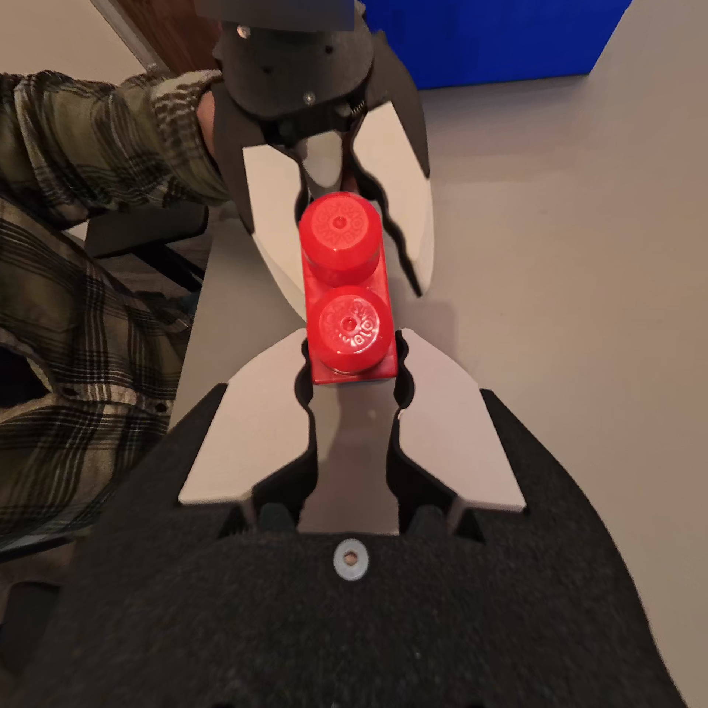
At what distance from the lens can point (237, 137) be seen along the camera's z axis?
14.5 cm

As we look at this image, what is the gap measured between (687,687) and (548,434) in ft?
0.54

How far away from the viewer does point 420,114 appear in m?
0.14

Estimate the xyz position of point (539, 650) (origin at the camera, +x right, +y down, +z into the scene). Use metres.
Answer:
(0.025, 0.040, 0.040)

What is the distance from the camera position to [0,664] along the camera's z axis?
1.206ft

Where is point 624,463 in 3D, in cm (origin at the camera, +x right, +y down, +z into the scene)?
(19.9, 8.1, 21.9)

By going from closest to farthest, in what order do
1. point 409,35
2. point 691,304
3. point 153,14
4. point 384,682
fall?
1. point 384,682
2. point 691,304
3. point 409,35
4. point 153,14

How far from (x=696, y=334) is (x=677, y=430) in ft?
0.24

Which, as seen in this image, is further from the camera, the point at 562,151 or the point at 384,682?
the point at 562,151

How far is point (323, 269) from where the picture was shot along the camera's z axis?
0.317 ft

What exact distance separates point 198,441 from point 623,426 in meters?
0.29

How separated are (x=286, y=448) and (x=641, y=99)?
42.7 cm

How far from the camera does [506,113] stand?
301 mm

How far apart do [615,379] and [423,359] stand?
21.9 cm

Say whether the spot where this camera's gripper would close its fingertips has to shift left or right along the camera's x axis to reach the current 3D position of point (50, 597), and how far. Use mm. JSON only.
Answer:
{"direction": "left", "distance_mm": 376}

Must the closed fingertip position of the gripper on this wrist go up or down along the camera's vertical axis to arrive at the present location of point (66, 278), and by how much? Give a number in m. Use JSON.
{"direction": "up", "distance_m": 0.074}

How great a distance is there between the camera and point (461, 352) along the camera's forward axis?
264mm

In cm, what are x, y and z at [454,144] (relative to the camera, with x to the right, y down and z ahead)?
(10.4, -21.7, 30.9)

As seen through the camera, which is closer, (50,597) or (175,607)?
(175,607)

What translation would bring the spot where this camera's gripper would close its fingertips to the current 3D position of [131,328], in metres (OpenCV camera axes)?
(-0.292, -0.025, 0.246)

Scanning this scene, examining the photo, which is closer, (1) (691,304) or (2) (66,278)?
(1) (691,304)

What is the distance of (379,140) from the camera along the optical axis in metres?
0.14

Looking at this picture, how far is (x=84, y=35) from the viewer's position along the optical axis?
145.9 cm

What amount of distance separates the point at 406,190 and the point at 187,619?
16.5cm

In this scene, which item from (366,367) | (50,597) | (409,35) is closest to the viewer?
(366,367)

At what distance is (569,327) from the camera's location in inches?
9.73

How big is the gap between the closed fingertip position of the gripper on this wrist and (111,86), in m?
0.32
